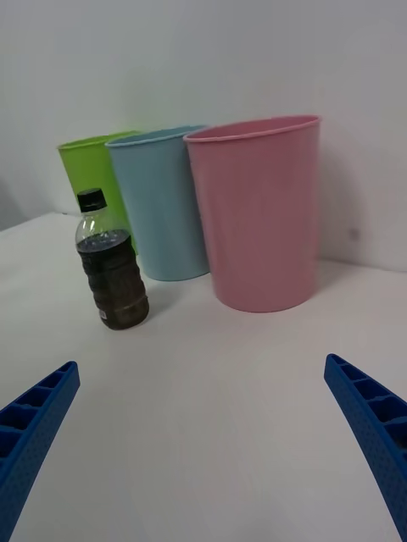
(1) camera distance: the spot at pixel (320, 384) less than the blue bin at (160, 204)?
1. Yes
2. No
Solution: 1
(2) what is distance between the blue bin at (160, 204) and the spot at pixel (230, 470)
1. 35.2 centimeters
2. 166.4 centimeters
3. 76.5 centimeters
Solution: 1
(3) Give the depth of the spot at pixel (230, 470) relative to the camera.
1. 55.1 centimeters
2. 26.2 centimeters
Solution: 2
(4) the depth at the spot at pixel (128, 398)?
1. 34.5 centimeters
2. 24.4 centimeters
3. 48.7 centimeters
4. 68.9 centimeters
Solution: 1
